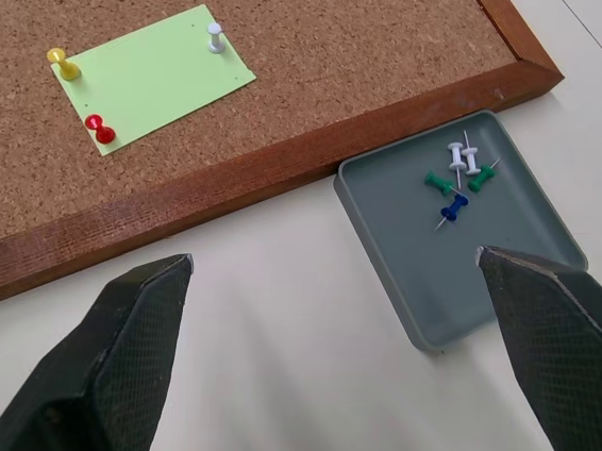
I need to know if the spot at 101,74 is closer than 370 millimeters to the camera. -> Yes
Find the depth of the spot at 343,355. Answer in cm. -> 16.6 centimeters
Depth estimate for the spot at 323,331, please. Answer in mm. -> 167 millimeters
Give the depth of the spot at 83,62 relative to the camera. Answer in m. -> 0.184 meters
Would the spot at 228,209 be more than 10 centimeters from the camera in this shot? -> Yes
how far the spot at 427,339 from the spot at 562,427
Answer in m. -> 0.099 meters
